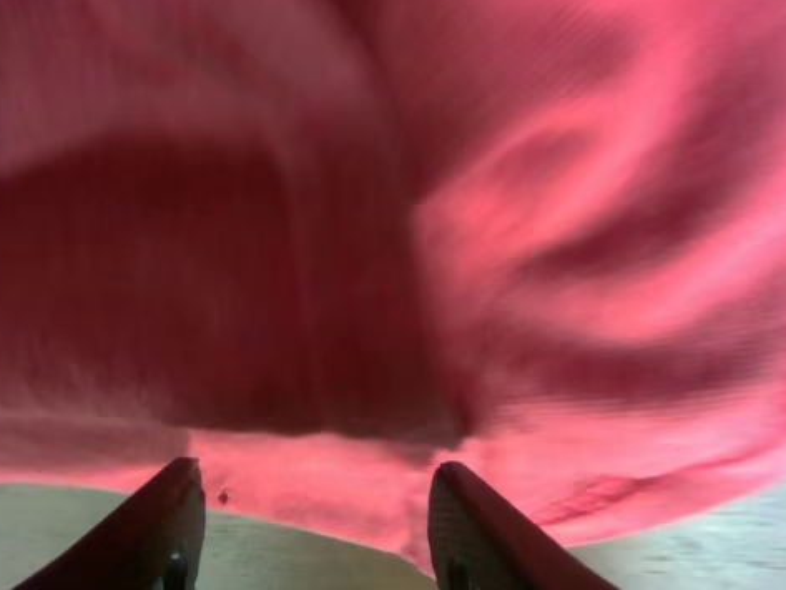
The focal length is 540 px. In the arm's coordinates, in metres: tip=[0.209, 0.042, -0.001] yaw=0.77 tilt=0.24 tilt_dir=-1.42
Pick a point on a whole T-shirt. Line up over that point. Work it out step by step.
Whole T-shirt: pixel (333, 240)
Where the gripper would land: (319, 463)
Offset right in the picture: about 0.001 m
Offset up in the picture: about 0.046 m
Picture right, in the arm's axes = (cos(yaw), sin(yaw)) = (cos(0.77), sin(0.77)) = (0.718, 0.696)
Picture up, in the arm's axes = (-sin(yaw), cos(yaw)) = (-0.696, 0.718)
Move = offset right * picture right + offset up * picture up = 0.001 * (0.718, 0.696) + 0.046 * (-0.696, 0.718) = (-0.031, 0.034) m
Goal = tip + move = (0.209, 0.042) + (-0.031, 0.034) = (0.178, 0.076) m
Length of the move = sqrt((-0.031)^2 + 0.034^2) = 0.046 m
Lined up to begin with (within 0.02 m)? 0.046 >= 0.02, so no
